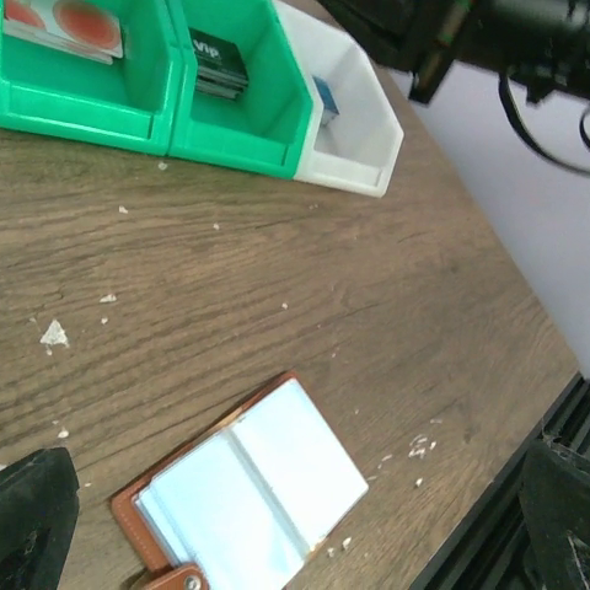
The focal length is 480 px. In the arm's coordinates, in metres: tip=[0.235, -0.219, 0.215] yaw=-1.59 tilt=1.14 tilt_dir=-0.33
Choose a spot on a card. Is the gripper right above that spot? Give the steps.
Card: at (79, 23)
Going straight down, the gripper lands at: (70, 567)
Offset right in the picture ≈ -0.096 m
Offset up in the picture ≈ 0.384 m
Picture right, in the arm's axes = (cos(yaw), sin(yaw)) = (cos(-1.59), sin(-1.59)) = (-0.019, -1.000)
Picture up, in the arm's axes = (-sin(yaw), cos(yaw)) = (1.000, -0.019)
Move = offset right × picture right + offset up × picture up = -0.096 × (-0.019, -1.000) + 0.384 × (1.000, -0.019) = (0.386, 0.089) m
New position = tip + move = (0.235, -0.219) + (0.386, 0.089) = (0.621, -0.130) m
Length of the move = √(0.386² + 0.089²) = 0.396 m
Lined up (within 0.02 m)? 0.396 ≥ 0.02, so no
